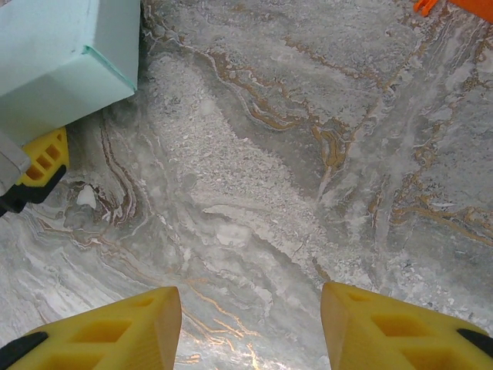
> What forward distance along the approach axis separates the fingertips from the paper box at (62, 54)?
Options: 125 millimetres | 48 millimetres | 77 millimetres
125 millimetres
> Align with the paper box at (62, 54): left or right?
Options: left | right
left
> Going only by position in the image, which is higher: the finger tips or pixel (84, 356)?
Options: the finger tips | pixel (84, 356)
the finger tips
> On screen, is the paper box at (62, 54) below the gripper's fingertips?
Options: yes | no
no
